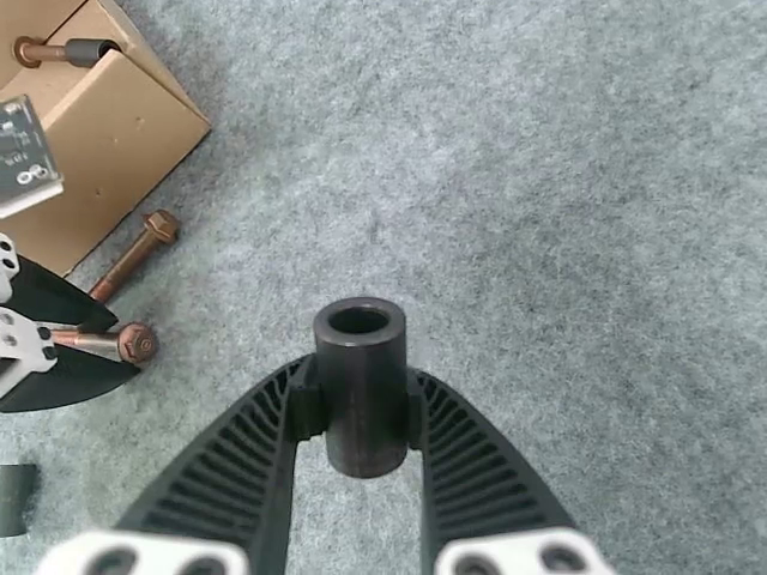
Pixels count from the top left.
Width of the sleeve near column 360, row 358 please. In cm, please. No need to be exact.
2 centimeters
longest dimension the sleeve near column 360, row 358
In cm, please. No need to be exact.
4 centimeters
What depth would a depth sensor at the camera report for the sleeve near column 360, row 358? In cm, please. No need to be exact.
11 centimeters
